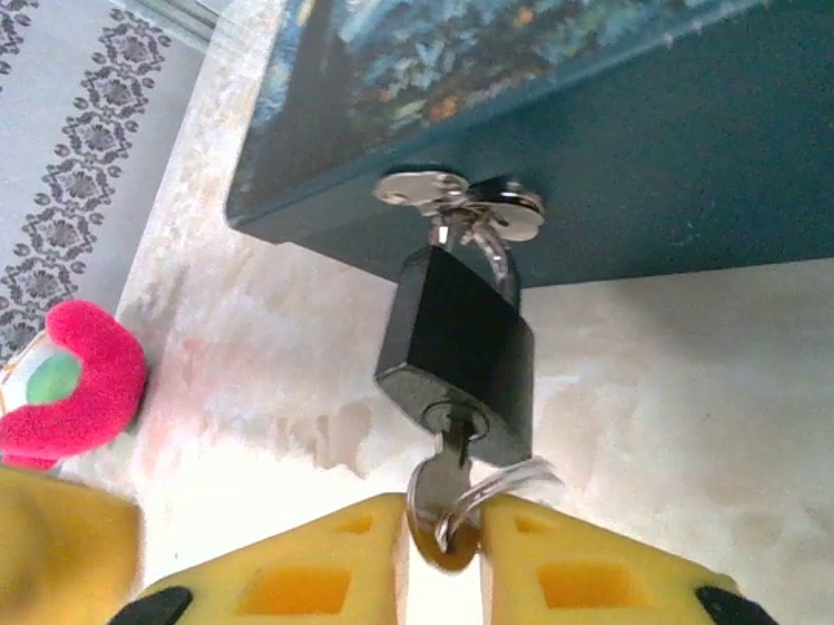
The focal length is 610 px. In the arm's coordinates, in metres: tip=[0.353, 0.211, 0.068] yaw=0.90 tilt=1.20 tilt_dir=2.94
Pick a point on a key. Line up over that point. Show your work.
Key: pixel (448, 456)
Spot straight below the gripper: (655, 555)
Offset right in the image ≈ 0.006 m (measured parallel to the ground, though from here the point appears left of the landing spot)
Offset up in the image ≈ 0.009 m
Image right, in the arm's axes = (cos(yaw), sin(yaw)) = (cos(0.90), sin(0.90)) = (0.622, 0.783)
Image up, in the arm's axes = (-sin(yaw), cos(yaw)) = (-0.783, 0.622)
Move = offset right × image right + offset up × image up = 0.006 × (0.622, 0.783) + 0.009 × (-0.783, 0.622) = (-0.003, 0.010) m
New position = tip + move = (0.353, 0.211) + (-0.003, 0.010) = (0.350, 0.221) m
Length of the move = √((-0.003)² + 0.010²) = 0.010 m
Lined up before the move (within 0.02 m)? 0.010 < 0.02, so yes
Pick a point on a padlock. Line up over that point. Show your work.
Padlock: pixel (456, 352)
Spot straight below the gripper: (655, 555)
Offset right in the image ≈ 0.011 m (measured parallel to the ground, though from here the point appears left of the landing spot)
Offset up in the image ≈ 0.023 m
Image right, in the arm's axes = (cos(yaw), sin(yaw)) = (cos(0.90), sin(0.90)) = (0.622, 0.783)
Image up, in the arm's axes = (-sin(yaw), cos(yaw)) = (-0.783, 0.622)
Move = offset right × image right + offset up × image up = 0.011 × (0.622, 0.783) + 0.023 × (-0.783, 0.622) = (-0.011, 0.023) m
New position = tip + move = (0.353, 0.211) + (-0.011, 0.023) = (0.342, 0.234) m
Length of the move = √((-0.011)² + 0.023²) = 0.025 m
Lined up before the move (within 0.02 m)? 0.025 ≥ 0.02, so no
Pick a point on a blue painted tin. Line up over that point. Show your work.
Blue painted tin: pixel (689, 152)
Spot straight below the gripper: (655, 555)
Offset right in the image ≈ 0.048 m
Offset up in the image ≈ 0.047 m
Image right, in the arm's axes = (cos(yaw), sin(yaw)) = (cos(0.90), sin(0.90)) = (0.622, 0.783)
Image up, in the arm's axes = (-sin(yaw), cos(yaw)) = (-0.783, 0.622)
Move = offset right × image right + offset up × image up = 0.048 × (0.622, 0.783) + 0.047 × (-0.783, 0.622) = (-0.007, 0.067) m
New position = tip + move = (0.353, 0.211) + (-0.007, 0.067) = (0.346, 0.278) m
Length of the move = √((-0.007)² + 0.067²) = 0.067 m
Lined up before the move (within 0.02 m)? 0.067 ≥ 0.02, so no
